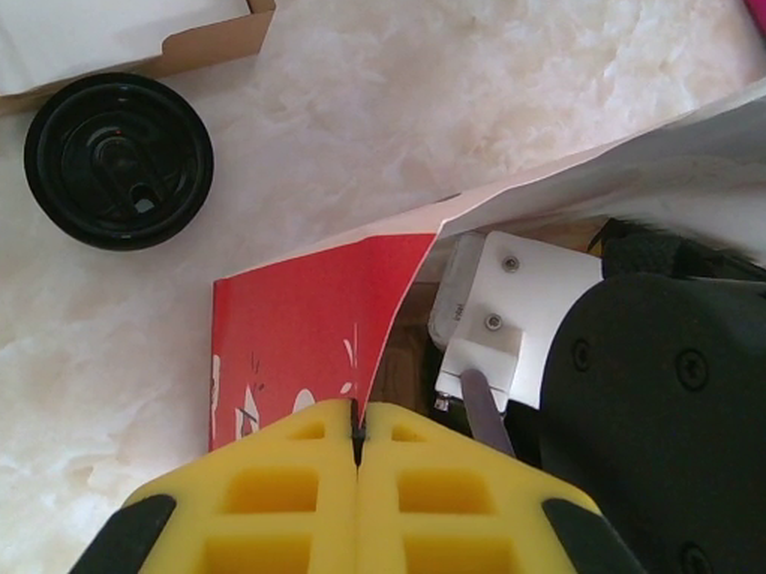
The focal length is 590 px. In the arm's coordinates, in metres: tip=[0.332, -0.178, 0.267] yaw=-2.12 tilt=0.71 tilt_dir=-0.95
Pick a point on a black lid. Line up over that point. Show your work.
Black lid: at (119, 155)
Going straight down, the gripper lands at: (215, 361)
Offset right in the picture ≈ -0.058 m
Offset up in the picture ≈ 0.108 m
Picture right, in the arm's axes = (cos(yaw), sin(yaw)) = (cos(-2.12), sin(-2.12)) = (-0.522, -0.853)
Picture up, in the arm's axes = (-sin(yaw), cos(yaw)) = (0.853, -0.522)
Move = offset right × picture right + offset up × picture up = -0.058 × (-0.522, -0.853) + 0.108 × (0.853, -0.522) = (0.122, -0.007) m
New position = tip + move = (0.332, -0.178) + (0.122, -0.007) = (0.454, -0.185) m
Length of the move = √(0.122² + (-0.007)²) = 0.122 m
Lined up already (within 0.02 m)? 0.122 ≥ 0.02, so no
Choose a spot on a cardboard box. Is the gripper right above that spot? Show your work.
Cardboard box: at (216, 42)
Going straight down, the gripper lands at: (215, 361)
Offset right in the picture ≈ -0.011 m
Offset up in the picture ≈ 0.170 m
Picture right, in the arm's axes = (cos(yaw), sin(yaw)) = (cos(-2.12), sin(-2.12)) = (-0.522, -0.853)
Picture up, in the arm's axes = (-sin(yaw), cos(yaw)) = (0.853, -0.522)
Move = offset right × picture right + offset up × picture up = -0.011 × (-0.522, -0.853) + 0.170 × (0.853, -0.522) = (0.151, -0.079) m
New position = tip + move = (0.332, -0.178) + (0.151, -0.079) = (0.483, -0.257) m
Length of the move = √(0.151² + (-0.079)²) = 0.170 m
Lined up (within 0.02 m)? 0.170 ≥ 0.02, so no
